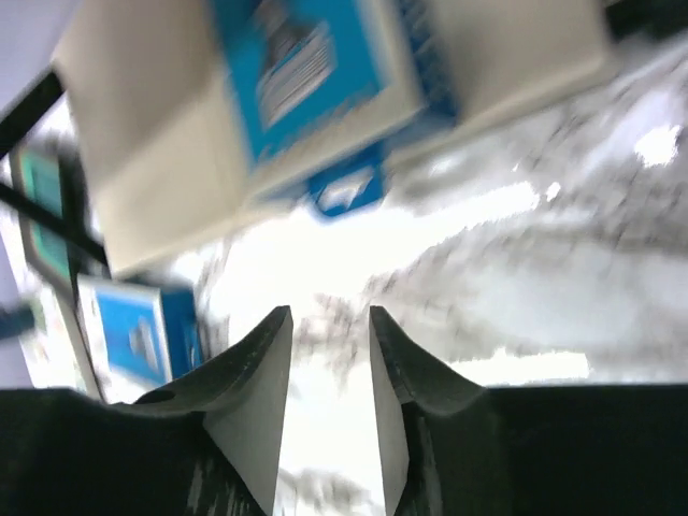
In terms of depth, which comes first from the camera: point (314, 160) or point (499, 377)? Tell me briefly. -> Point (314, 160) is nearer the lens.
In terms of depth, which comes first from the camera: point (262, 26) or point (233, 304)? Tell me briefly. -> Point (262, 26) is nearer the lens.
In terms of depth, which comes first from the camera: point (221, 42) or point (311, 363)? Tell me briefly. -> Point (221, 42) is nearer the lens.
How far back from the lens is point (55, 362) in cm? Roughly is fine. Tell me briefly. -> Around 73 centimeters.
